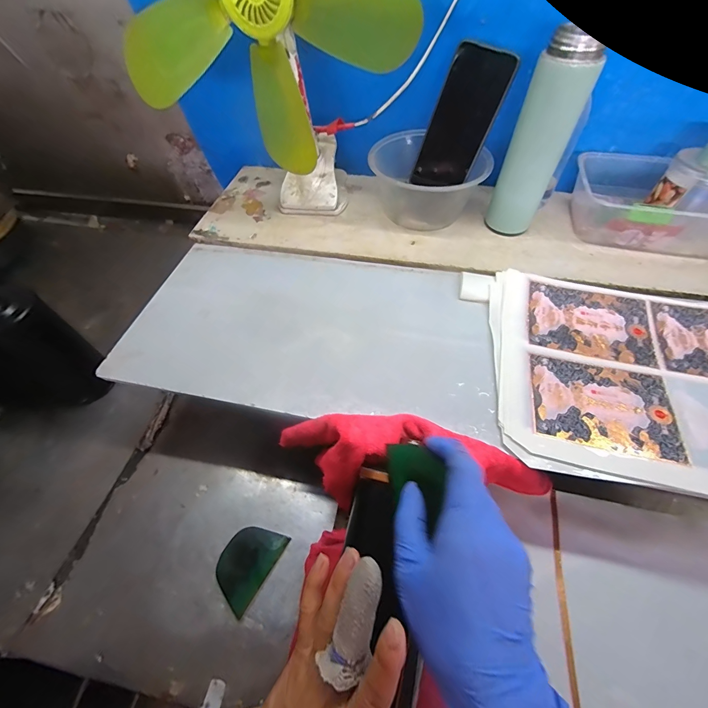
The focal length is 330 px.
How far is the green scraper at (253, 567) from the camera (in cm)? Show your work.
Opposite edges: (288, 536), (236, 618)
Actual size across the view: about 10.6 cm
Size in the image = sqrt((288 - 236)^2 + (618 - 536)^2) = 97 px
Depth = focal length * actual size / size in the image = 330 * 10.6 / 97 = 36.1 cm
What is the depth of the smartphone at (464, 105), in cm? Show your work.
Opposite edges: (492, 47), (436, 186)
Actual size across the view: about 18.9 cm
Size in the image = sqrt((492 - 436)^2 + (186 - 47)^2) = 150 px
Depth = focal length * actual size / size in the image = 330 * 18.9 / 150 = 41.6 cm
